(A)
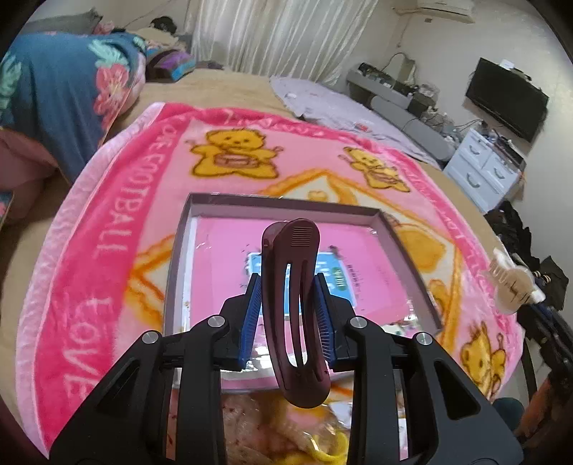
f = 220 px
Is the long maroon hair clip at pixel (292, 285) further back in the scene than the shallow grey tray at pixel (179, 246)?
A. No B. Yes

A. No

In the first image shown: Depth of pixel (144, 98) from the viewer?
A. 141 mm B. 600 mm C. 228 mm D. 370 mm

B. 600 mm

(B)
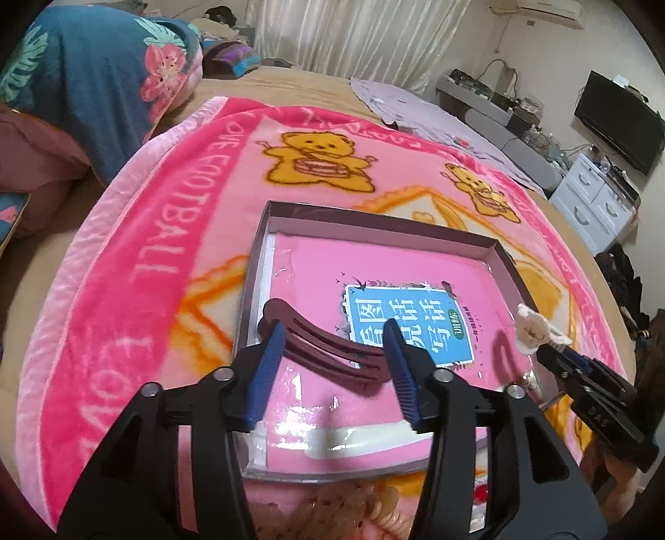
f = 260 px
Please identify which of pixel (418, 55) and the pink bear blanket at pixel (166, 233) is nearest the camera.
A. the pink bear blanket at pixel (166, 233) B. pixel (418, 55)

A. the pink bear blanket at pixel (166, 233)

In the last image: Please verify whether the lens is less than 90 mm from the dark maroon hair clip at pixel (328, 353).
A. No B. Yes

A. No

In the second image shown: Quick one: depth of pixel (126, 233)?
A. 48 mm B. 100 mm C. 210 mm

C. 210 mm

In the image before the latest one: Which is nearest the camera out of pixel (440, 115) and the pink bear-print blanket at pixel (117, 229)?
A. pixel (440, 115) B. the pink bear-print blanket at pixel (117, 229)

B. the pink bear-print blanket at pixel (117, 229)

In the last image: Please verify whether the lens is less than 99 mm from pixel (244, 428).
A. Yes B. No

A. Yes

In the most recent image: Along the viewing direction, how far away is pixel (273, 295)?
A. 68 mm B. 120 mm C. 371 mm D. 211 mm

D. 211 mm

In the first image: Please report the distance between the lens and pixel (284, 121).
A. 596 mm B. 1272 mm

A. 596 mm

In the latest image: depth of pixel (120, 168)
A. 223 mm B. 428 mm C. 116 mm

A. 223 mm

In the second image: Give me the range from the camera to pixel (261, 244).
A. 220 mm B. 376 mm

A. 220 mm

